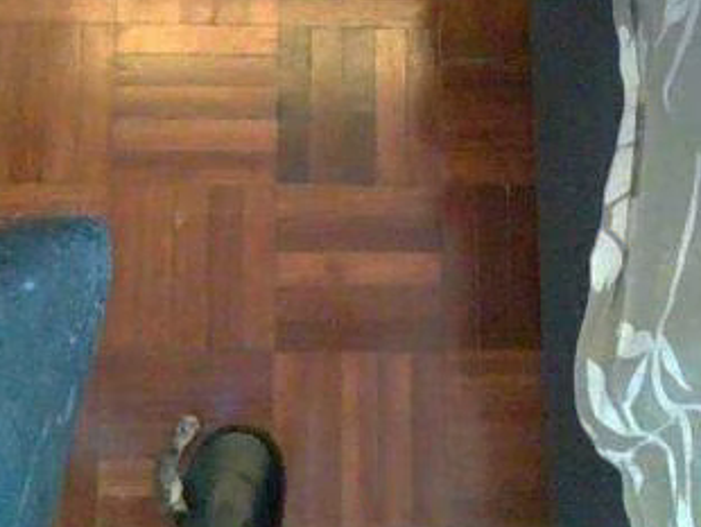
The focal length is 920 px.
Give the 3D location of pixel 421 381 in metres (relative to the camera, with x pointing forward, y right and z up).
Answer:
(0.694, 0.054, -0.089)

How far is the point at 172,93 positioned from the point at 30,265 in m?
0.642

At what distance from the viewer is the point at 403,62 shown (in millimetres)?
707

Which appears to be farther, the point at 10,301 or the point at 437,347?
the point at 437,347

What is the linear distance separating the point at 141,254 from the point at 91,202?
0.191 feet

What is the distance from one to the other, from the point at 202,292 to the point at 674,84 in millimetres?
426

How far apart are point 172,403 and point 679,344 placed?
1.389 ft

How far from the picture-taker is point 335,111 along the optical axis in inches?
27.64

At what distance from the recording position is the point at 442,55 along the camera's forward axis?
70.5cm

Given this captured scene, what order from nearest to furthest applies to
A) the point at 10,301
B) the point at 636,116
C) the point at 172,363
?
the point at 10,301, the point at 636,116, the point at 172,363

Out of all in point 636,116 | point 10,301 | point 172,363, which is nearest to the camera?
point 10,301

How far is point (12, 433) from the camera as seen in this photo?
0.250ft

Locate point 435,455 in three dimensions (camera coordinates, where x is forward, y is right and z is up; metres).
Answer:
(0.693, 0.064, -0.144)

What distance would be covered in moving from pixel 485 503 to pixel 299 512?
13.9 centimetres

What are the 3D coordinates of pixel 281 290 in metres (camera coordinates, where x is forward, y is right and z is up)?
(0.695, -0.052, -0.020)

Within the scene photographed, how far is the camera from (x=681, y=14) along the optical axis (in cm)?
34.3

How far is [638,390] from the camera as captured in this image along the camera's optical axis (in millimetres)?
401

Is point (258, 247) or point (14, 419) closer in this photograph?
point (14, 419)

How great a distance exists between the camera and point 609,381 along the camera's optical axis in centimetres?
42.1

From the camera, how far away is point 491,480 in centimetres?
69.3

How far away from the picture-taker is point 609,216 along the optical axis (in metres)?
0.427

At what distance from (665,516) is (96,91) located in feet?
1.676

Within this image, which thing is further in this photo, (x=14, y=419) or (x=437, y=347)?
(x=437, y=347)
